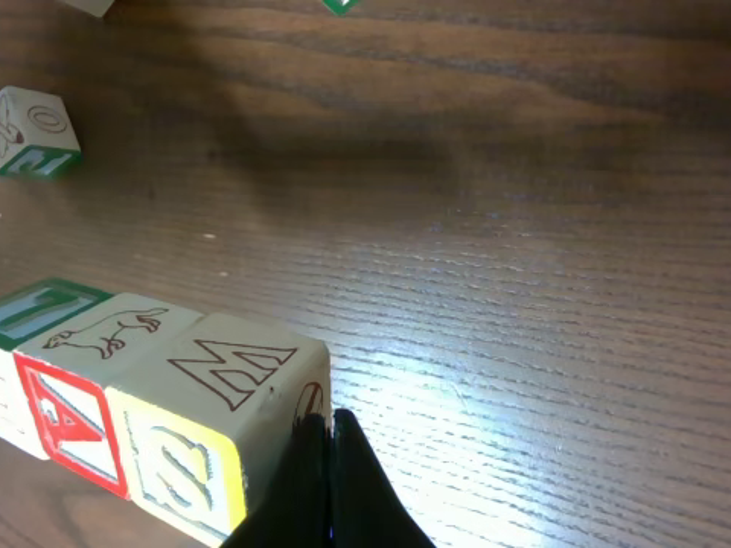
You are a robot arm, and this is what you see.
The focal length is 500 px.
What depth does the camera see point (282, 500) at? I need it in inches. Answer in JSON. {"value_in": 2.4}
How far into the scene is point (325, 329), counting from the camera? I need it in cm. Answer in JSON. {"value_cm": 19.8}
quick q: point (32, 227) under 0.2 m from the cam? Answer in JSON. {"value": false}
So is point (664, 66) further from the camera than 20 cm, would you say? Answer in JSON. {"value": false}
